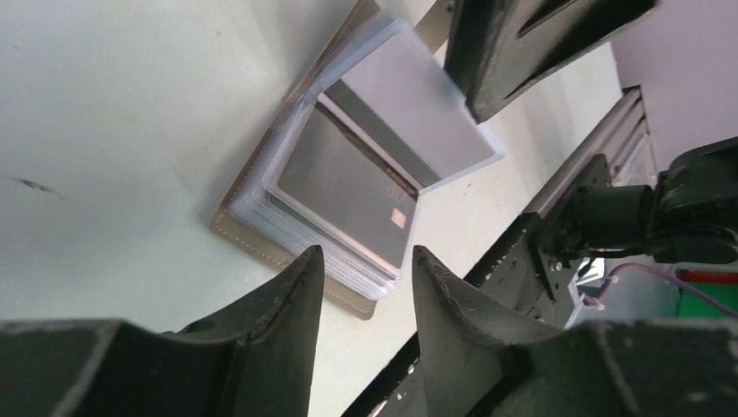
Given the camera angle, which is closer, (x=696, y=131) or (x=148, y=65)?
(x=148, y=65)

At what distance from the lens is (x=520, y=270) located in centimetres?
32.3

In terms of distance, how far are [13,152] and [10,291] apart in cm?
4.7

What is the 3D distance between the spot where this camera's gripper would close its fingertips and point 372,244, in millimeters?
48

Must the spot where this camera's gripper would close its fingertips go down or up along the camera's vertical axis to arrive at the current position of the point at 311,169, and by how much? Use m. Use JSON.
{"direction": "up", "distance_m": 0.037}

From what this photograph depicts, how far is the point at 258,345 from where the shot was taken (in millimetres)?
61

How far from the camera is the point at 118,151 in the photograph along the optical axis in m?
0.14

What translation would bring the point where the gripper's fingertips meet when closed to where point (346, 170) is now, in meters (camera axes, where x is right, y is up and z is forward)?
(-0.011, 0.038, 0.043)

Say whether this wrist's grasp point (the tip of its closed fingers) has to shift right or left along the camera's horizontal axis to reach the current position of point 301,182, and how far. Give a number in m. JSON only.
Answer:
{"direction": "left", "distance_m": 0.030}

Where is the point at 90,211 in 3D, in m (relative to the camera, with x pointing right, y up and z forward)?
(-0.105, -0.001, 0.138)

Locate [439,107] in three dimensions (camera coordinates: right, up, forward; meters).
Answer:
(0.033, 0.050, 0.181)

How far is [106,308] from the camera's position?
0.14 m

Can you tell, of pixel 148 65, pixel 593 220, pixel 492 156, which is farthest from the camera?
pixel 593 220

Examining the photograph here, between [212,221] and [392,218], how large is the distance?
3.67 inches

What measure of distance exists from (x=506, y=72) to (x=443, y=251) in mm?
139

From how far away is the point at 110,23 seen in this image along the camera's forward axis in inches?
5.70

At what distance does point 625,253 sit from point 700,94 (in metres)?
0.35

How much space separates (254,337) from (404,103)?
0.14 meters

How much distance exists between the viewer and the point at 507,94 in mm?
164

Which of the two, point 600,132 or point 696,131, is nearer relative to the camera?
point 600,132

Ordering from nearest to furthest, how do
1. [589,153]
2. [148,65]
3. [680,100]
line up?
1. [148,65]
2. [589,153]
3. [680,100]

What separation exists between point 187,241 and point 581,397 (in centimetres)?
15.8

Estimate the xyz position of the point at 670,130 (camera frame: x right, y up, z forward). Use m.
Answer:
(0.458, 0.121, 0.566)

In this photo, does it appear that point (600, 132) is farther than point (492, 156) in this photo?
Yes

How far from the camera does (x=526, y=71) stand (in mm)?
161

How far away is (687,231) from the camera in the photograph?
29.2cm

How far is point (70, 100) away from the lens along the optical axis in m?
0.14
